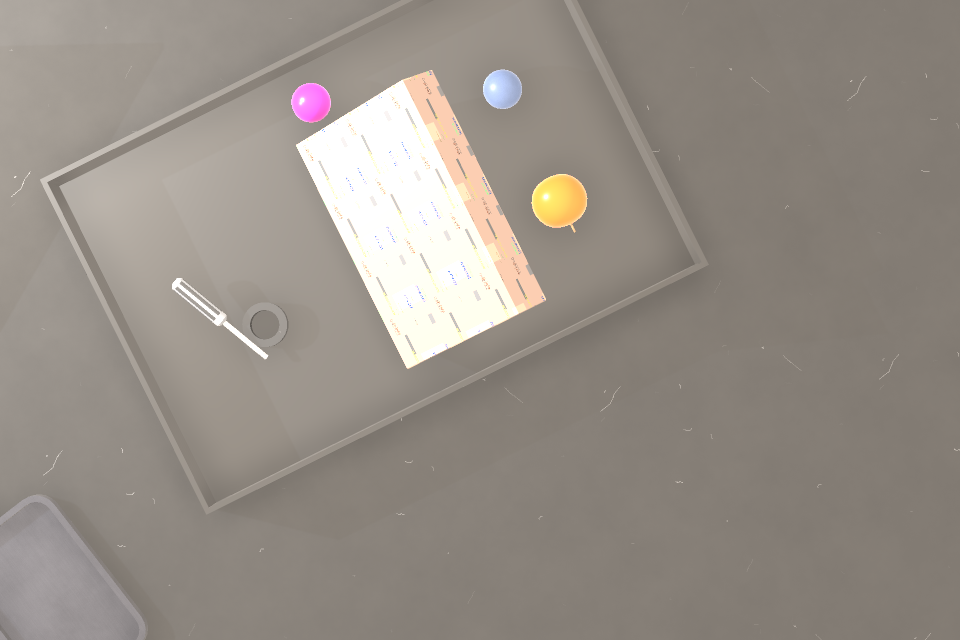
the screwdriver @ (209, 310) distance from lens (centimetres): 250
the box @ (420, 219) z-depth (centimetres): 243
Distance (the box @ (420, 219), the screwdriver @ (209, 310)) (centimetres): 26
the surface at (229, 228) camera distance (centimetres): 254
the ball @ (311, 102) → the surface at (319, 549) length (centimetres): 49
